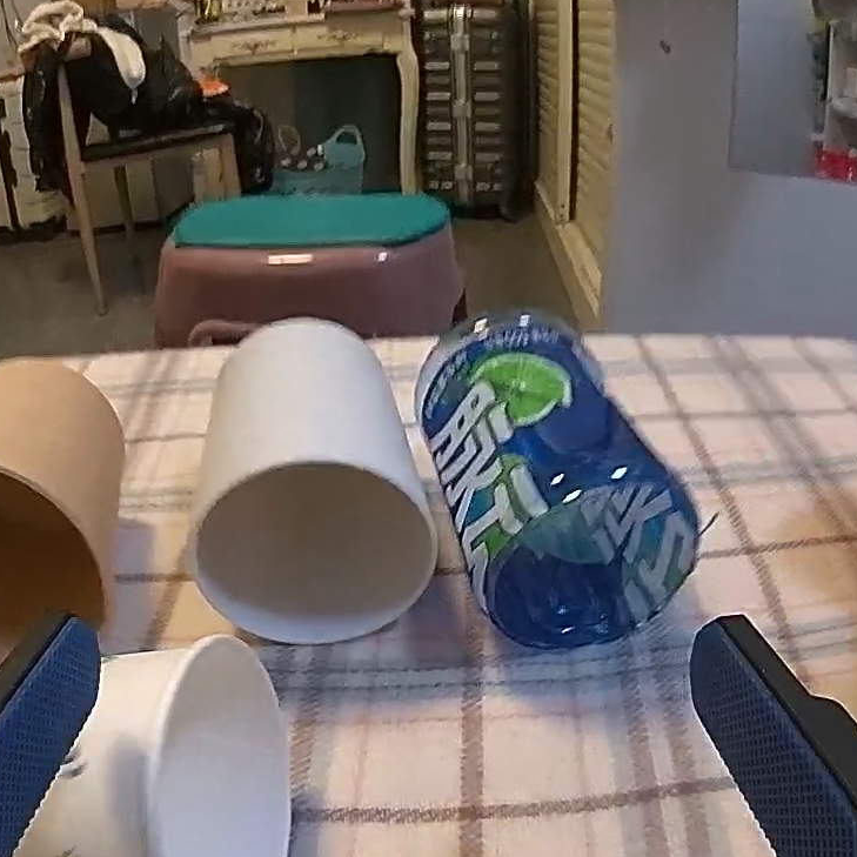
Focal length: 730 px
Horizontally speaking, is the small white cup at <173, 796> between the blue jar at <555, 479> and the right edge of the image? no
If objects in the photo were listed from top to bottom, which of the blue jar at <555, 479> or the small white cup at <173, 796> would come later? the small white cup
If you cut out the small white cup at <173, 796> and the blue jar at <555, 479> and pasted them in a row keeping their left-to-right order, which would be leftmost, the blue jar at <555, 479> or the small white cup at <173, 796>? the small white cup
